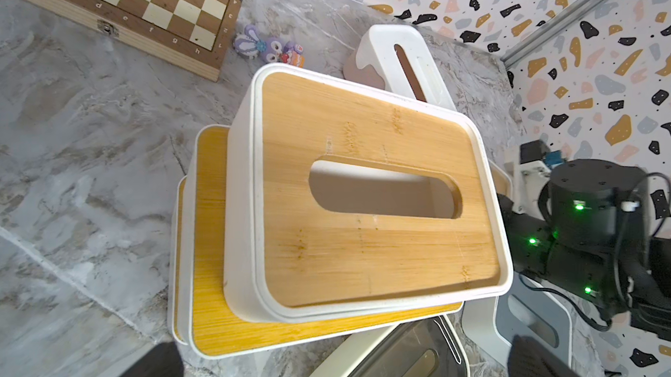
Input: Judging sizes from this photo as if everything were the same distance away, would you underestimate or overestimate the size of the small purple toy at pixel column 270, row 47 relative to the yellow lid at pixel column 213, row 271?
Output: underestimate
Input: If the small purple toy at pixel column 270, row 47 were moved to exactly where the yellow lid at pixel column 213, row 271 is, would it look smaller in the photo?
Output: no
